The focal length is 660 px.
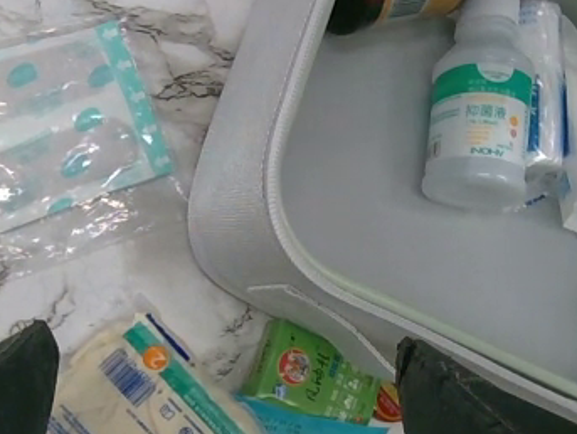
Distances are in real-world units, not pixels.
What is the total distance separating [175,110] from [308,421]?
5.73 inches

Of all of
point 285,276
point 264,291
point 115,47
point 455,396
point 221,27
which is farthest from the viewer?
point 221,27

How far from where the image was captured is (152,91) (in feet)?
0.93

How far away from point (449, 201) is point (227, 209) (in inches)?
5.27

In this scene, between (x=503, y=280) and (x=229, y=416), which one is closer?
(x=229, y=416)

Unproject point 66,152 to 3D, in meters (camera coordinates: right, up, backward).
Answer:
(-0.087, 0.025, -0.257)

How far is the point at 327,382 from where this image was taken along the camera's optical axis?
0.918 feet

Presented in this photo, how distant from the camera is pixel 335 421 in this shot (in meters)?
0.28

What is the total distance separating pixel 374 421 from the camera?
0.30 metres

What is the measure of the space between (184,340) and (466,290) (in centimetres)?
14.5

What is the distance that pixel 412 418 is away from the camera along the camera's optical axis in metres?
0.14

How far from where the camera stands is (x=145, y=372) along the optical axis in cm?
25.1

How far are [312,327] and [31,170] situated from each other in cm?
12.7

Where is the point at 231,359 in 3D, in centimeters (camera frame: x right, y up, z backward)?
(-2.5, -6.2, -28.0)

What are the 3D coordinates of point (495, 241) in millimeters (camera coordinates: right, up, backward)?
(106, -13, -344)

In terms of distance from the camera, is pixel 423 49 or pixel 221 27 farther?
pixel 423 49

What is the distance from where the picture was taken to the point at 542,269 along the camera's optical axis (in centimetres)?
35.6

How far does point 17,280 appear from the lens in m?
0.24

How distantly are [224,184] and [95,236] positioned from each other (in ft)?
0.21

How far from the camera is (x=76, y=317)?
253 millimetres

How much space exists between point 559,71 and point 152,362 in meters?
0.24

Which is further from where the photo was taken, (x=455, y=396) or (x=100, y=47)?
(x=100, y=47)

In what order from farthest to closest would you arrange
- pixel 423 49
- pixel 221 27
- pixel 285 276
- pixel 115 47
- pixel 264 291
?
1. pixel 423 49
2. pixel 221 27
3. pixel 115 47
4. pixel 264 291
5. pixel 285 276
